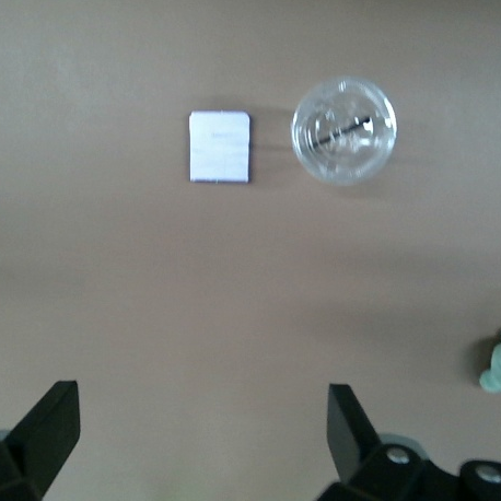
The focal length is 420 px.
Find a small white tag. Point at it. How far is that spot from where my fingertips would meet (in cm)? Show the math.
Where the fingertips would meet: at (207, 394), depth ≈ 16.4 cm
Small white tag: at (219, 134), depth ≈ 53.7 cm
Ahead = object depth - fingertip depth = 53.7 - 16.4 = 37.3 cm
Right of the fingertips ≈ -1.0 cm
Down from the fingertips ≈ -19.4 cm
Total distance = sqrt(ahead^2 + right^2 + down^2) = sqrt(37.3^2 + (-1.0)^2 + (-19.4)^2) = 42.1 cm
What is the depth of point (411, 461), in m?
0.10
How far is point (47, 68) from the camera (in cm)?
53.2
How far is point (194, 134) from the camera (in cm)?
53.8
